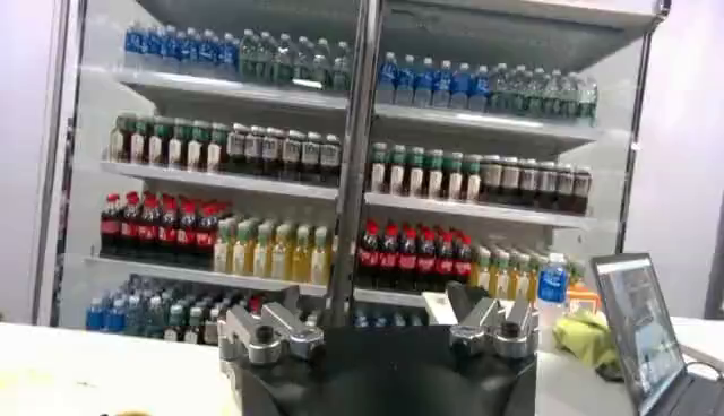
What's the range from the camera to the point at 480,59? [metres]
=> 1.675 metres from the camera.
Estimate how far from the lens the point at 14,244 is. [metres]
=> About 1.992 metres.
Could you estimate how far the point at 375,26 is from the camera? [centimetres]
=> The camera is 128.3 centimetres from the point at 375,26.
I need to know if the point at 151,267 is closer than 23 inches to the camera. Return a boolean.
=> False
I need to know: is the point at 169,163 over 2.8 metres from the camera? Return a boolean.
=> False
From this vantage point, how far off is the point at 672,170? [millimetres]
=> It's 1922 millimetres away.
